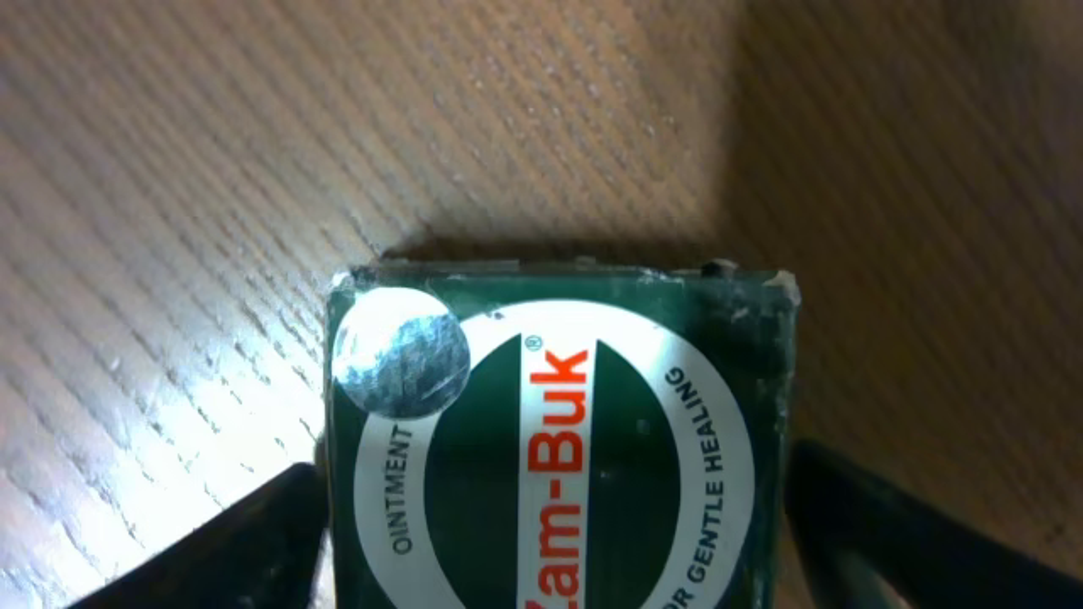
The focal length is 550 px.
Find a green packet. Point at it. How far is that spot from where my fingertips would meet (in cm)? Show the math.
Where the fingertips would meet: pixel (535, 503), depth ≈ 9.5 cm
Green packet: pixel (577, 491), depth ≈ 7.2 cm
Forward = object depth - fingertip depth = 7.2 - 9.5 = -2.3 cm
Right of the fingertips ≈ 0.6 cm
Down from the fingertips ≈ -1.0 cm
Distance = √(forward² + right² + down²) = √((-2.3)² + 0.6² + (-1.0)²) = 2.6 cm
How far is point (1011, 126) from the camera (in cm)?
9.3
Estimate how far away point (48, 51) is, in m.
0.085
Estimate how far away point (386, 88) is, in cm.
8.8
